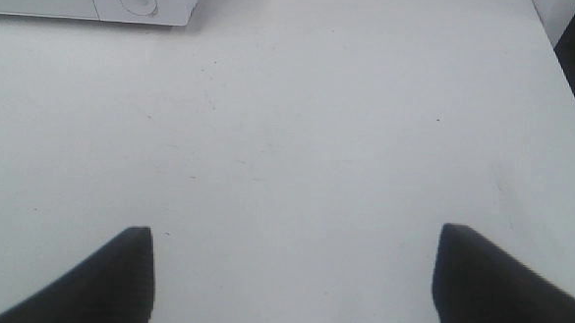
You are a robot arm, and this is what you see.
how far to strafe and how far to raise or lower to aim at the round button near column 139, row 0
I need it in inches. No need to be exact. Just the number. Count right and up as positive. -6, 1
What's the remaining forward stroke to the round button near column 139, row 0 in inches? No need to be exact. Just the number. 16
